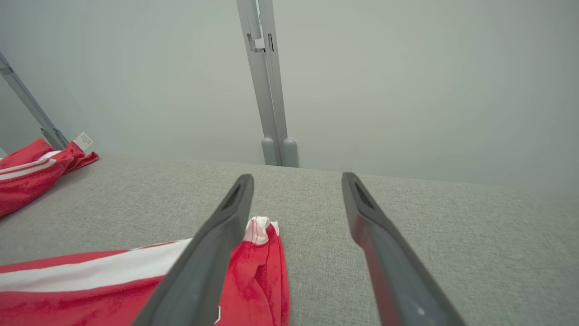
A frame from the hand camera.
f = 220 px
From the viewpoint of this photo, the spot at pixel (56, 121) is 35 in away.
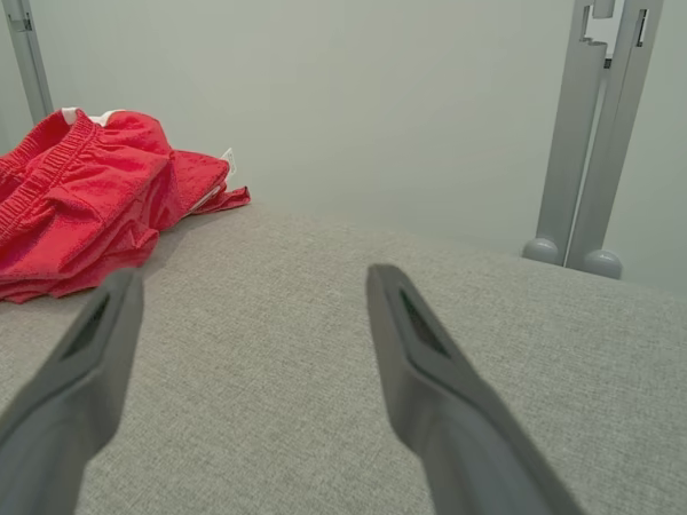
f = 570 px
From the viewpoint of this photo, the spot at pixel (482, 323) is 14 in away.
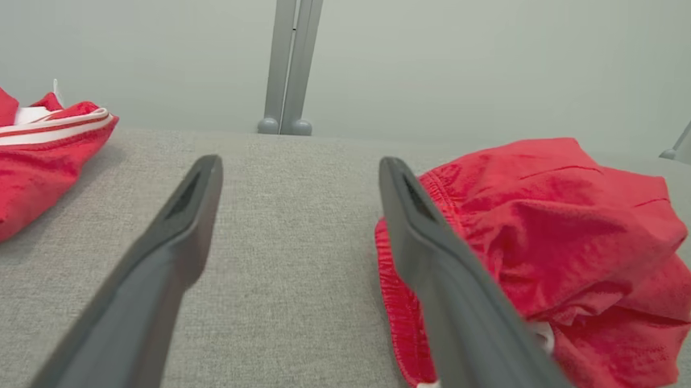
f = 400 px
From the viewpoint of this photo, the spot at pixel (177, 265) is 3 in away.
